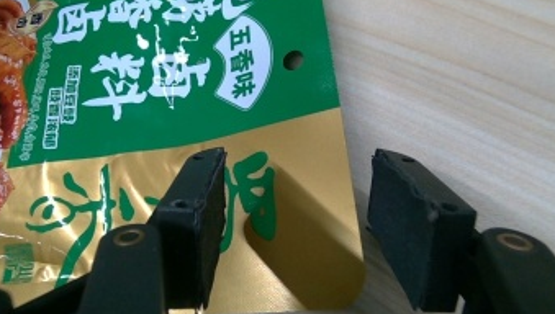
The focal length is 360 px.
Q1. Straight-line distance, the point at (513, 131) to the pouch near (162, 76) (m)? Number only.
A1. 0.128

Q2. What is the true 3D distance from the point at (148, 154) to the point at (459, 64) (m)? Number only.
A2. 0.119

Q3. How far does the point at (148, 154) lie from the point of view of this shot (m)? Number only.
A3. 0.132

